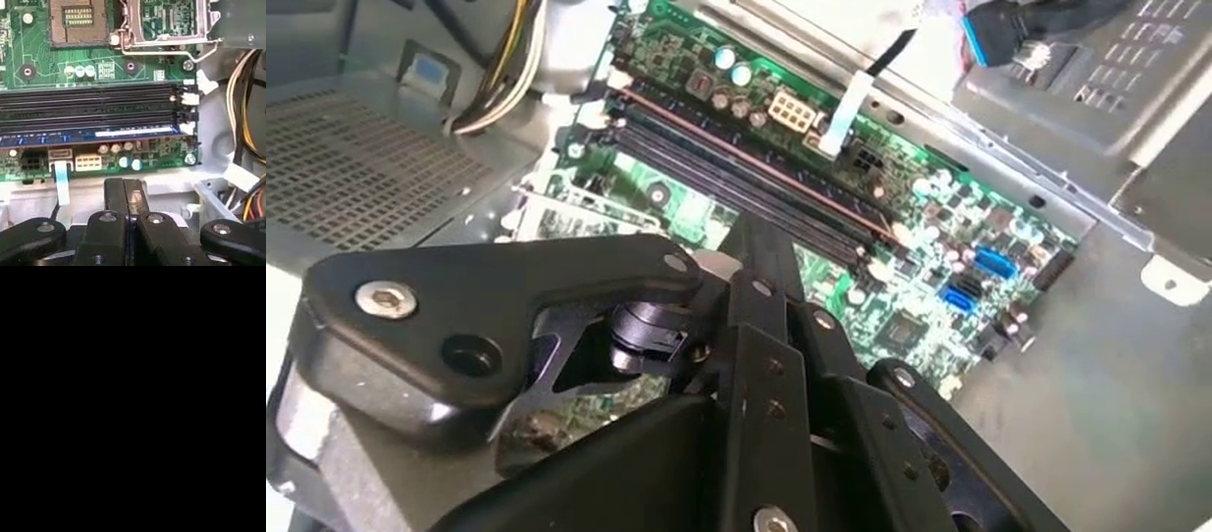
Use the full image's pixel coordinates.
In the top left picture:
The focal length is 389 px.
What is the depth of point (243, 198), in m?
0.278
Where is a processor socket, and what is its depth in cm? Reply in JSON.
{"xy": [75, 14], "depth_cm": 27.8}
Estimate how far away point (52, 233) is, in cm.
10.8
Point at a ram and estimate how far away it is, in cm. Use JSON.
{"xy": [85, 137], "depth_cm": 27.1}
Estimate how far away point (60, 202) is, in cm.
27.9
